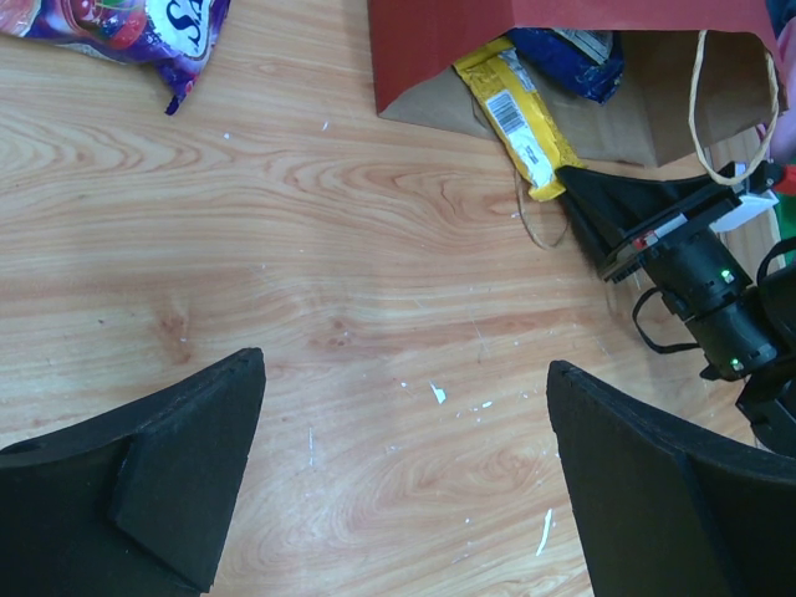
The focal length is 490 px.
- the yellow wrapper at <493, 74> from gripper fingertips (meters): 0.313
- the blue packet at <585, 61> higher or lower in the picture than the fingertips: higher
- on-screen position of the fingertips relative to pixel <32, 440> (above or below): above
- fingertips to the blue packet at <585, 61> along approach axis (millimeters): 330
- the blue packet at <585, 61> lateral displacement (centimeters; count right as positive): +14.2
